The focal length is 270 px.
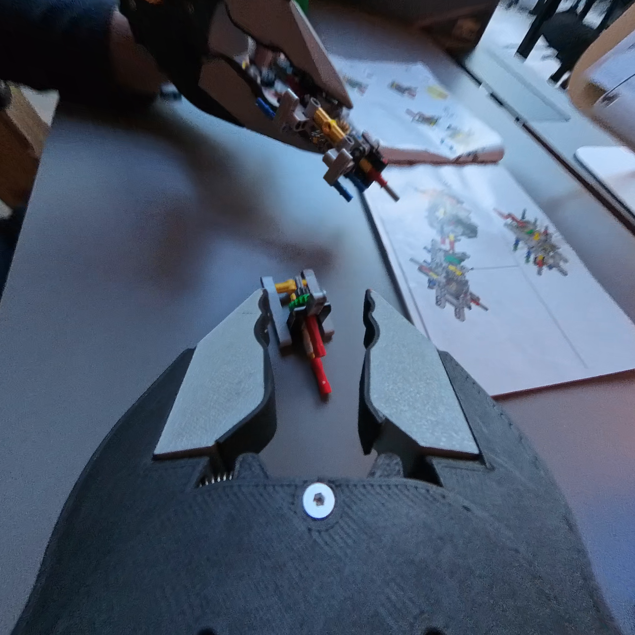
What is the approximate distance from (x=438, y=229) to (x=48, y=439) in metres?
0.320

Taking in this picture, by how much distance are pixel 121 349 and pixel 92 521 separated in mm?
147

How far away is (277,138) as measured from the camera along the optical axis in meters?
0.207

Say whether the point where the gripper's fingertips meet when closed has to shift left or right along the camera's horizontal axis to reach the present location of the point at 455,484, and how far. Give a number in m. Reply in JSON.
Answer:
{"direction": "right", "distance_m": 0.029}

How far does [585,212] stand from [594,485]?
29.7cm

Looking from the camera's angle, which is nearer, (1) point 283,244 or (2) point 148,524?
(2) point 148,524

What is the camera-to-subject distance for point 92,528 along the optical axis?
0.161ft

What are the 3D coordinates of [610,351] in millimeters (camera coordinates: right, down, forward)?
(233, 27, 212)

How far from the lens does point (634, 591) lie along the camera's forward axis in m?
0.144

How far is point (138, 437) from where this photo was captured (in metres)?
0.064

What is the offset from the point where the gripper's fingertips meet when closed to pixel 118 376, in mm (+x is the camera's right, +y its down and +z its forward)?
(-120, 50, 9)

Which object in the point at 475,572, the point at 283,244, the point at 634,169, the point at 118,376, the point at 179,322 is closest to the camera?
the point at 475,572

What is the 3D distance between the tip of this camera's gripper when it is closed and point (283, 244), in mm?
94

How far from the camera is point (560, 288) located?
23.8 cm

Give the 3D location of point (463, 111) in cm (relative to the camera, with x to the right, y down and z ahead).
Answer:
(19.9, -28.0, 36.1)

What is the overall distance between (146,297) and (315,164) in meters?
0.215

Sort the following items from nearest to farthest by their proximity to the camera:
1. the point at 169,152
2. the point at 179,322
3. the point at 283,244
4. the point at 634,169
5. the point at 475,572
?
the point at 475,572
the point at 179,322
the point at 283,244
the point at 169,152
the point at 634,169

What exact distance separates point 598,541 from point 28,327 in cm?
36.5

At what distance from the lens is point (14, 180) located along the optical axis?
2.636ft

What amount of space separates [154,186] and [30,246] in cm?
10.3

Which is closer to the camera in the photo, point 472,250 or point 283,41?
point 283,41

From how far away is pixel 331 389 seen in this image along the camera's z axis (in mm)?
174

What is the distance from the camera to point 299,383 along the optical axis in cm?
17.3

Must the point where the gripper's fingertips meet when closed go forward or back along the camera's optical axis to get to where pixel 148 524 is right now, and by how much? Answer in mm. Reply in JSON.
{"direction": "back", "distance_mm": 106}

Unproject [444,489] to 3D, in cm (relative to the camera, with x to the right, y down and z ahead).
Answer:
(2.6, 3.6, 5.5)

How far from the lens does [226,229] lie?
0.749 ft

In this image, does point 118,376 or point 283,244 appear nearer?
point 118,376
